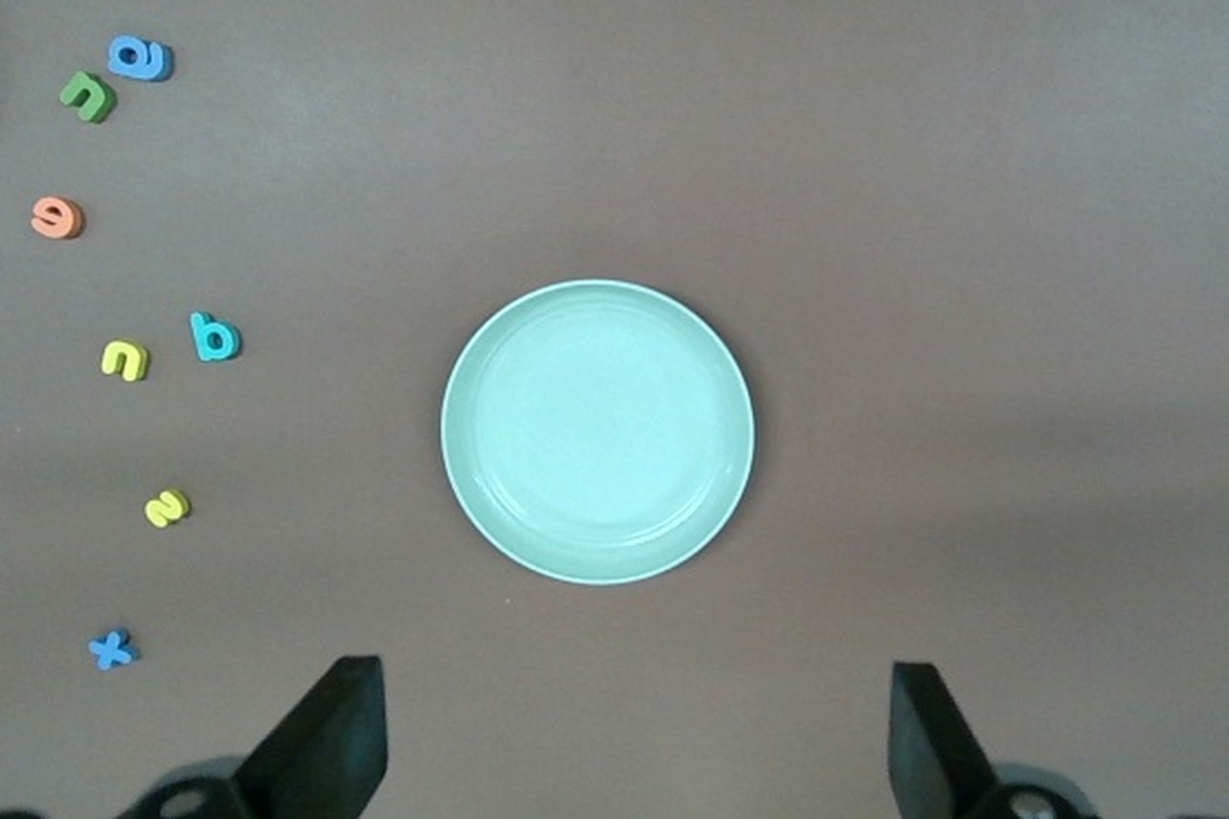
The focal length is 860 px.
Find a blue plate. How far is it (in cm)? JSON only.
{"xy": [595, 419], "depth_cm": 56.5}
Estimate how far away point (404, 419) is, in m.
0.57
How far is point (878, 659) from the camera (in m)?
0.59
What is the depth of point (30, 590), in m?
0.59
